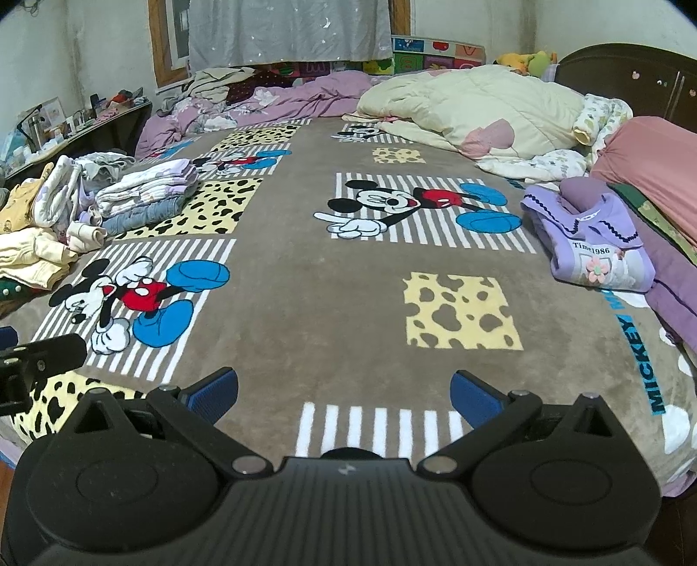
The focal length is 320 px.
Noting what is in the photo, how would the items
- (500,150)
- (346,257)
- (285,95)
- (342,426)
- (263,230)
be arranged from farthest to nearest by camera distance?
(285,95), (500,150), (263,230), (346,257), (342,426)

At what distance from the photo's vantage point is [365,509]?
45 mm

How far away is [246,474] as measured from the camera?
0.176 ft

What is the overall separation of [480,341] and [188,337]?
0.352 m

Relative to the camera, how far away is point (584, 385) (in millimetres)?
288

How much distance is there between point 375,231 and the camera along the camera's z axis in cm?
53.3

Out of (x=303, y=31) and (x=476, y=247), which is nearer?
(x=476, y=247)

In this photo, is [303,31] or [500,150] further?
[303,31]

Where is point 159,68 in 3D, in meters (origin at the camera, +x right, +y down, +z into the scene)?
(-1.171, -1.429, 1.418)

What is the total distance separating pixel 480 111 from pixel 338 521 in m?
1.017

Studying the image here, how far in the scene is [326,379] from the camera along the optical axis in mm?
325

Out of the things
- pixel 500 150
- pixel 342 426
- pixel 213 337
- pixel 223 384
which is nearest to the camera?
pixel 223 384

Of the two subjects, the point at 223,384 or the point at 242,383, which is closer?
the point at 223,384

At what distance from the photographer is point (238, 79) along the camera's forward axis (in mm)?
1353

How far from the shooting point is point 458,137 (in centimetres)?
81.3

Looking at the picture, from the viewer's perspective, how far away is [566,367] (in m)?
0.309

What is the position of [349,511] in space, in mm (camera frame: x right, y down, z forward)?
(1, 36, 45)

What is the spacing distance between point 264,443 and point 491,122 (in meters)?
0.933

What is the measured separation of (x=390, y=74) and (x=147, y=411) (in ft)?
6.277

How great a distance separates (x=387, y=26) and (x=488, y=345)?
1.742 meters

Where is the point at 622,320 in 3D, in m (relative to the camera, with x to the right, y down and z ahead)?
(0.415, 0.040, 0.350)

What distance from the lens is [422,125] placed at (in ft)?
3.091

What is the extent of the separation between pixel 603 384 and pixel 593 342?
0.219 ft
